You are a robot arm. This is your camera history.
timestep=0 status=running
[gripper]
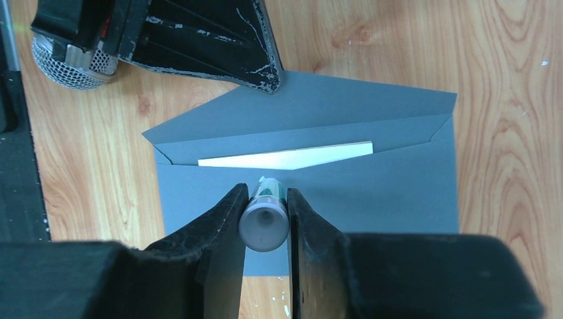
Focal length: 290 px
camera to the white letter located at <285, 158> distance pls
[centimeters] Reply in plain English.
It's 21.2 cm away.
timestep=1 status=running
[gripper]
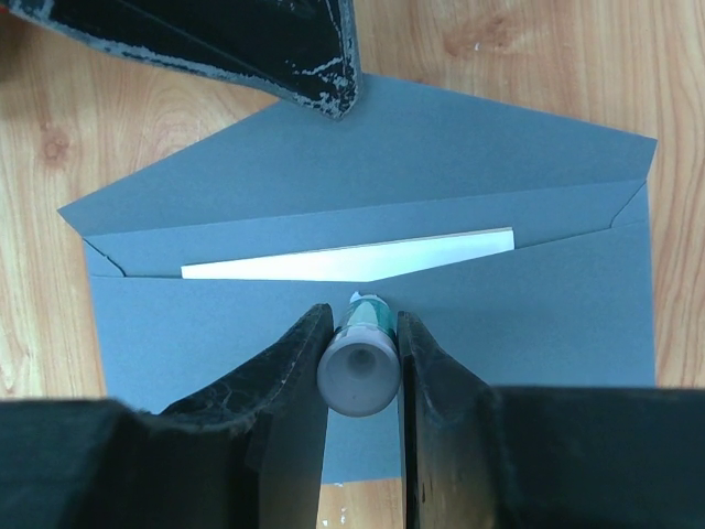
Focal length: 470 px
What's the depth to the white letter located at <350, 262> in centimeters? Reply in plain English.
18.5 cm or so.
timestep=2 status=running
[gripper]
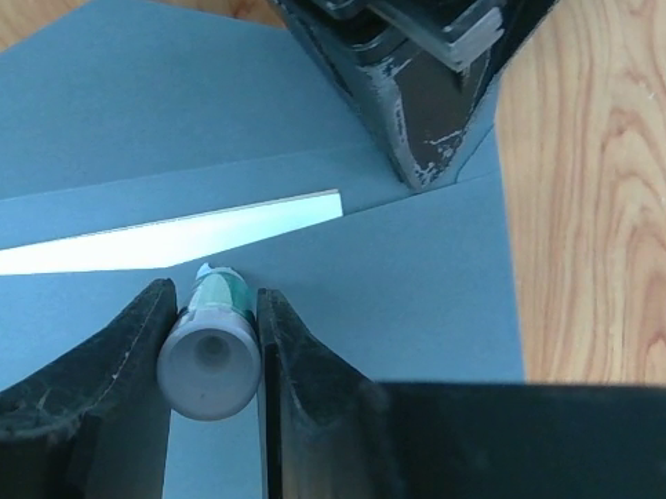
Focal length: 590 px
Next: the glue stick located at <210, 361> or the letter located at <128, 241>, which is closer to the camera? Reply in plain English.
The nearer one is the glue stick.
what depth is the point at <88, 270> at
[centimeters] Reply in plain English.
17.4 cm.
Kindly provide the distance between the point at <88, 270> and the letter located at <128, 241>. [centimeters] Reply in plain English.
Just about 1.5 cm.
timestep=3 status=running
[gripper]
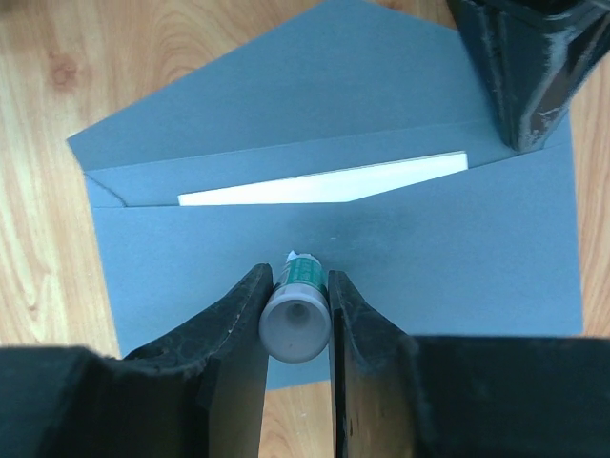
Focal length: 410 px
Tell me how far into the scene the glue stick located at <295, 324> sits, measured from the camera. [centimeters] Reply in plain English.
Approximately 11.4 cm.
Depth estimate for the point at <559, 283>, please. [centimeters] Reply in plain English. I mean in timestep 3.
Depth: 19.7 cm.
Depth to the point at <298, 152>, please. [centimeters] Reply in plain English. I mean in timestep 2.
Estimated at 18.4 cm.
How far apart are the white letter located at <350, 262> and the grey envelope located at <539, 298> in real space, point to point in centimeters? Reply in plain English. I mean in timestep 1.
That's roughly 7.5 cm.
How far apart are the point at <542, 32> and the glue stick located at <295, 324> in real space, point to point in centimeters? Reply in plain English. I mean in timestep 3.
Close to 10.7 cm.
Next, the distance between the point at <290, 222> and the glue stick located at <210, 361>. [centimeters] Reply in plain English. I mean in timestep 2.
The distance is about 8.3 cm.
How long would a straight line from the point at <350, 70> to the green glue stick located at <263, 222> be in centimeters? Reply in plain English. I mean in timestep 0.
Straight line: 13.4 cm.
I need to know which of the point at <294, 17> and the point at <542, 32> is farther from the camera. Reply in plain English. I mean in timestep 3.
That would be the point at <294, 17>.
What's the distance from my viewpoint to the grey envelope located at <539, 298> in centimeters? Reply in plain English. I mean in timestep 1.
18.0 cm, roughly.
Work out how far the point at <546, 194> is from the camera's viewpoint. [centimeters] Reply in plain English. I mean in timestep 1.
Roughly 17.7 cm from the viewpoint.
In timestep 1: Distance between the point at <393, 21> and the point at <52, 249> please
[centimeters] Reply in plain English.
Around 16.0 cm, point to point.
